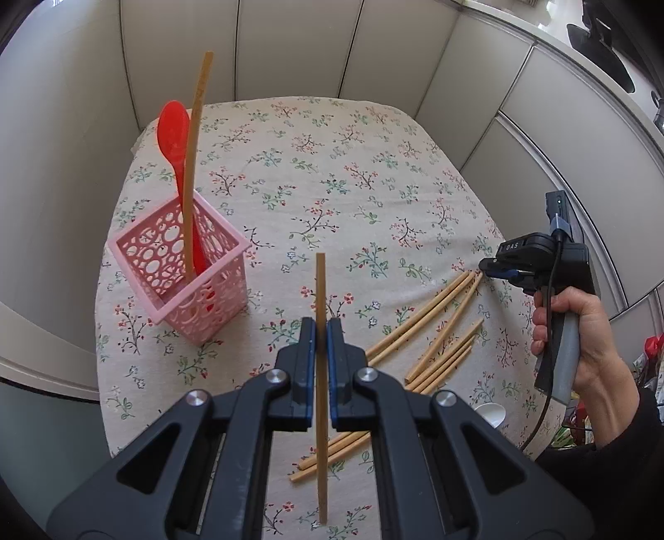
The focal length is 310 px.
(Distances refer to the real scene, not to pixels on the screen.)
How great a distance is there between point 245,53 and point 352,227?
742mm

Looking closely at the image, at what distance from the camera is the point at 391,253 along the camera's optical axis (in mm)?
298

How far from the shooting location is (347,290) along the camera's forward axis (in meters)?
0.264

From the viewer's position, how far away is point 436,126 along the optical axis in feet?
2.928

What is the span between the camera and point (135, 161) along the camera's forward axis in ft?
1.008

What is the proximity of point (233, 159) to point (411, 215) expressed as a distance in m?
0.265

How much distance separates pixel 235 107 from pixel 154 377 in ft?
1.492

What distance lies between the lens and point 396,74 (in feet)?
2.575

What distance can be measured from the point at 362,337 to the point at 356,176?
23.2 cm

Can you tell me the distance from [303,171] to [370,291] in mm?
193

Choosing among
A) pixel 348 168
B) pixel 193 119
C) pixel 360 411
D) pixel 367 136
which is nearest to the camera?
pixel 360 411

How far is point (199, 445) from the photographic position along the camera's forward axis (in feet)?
0.144

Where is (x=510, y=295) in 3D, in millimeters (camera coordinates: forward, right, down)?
(304, 280, 48)

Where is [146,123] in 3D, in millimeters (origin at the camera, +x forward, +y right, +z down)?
(675, -628, -505)

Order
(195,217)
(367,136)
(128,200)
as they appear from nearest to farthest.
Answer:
(195,217) < (128,200) < (367,136)

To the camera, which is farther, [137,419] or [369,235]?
[369,235]

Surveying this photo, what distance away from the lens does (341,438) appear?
7.45 inches

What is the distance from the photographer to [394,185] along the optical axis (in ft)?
1.215

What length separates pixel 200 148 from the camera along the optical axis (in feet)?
1.112

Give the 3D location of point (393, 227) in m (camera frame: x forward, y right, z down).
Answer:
(0.321, 0.094, -0.045)

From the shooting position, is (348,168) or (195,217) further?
(348,168)

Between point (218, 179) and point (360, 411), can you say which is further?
point (218, 179)

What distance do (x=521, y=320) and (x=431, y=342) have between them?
0.177 metres
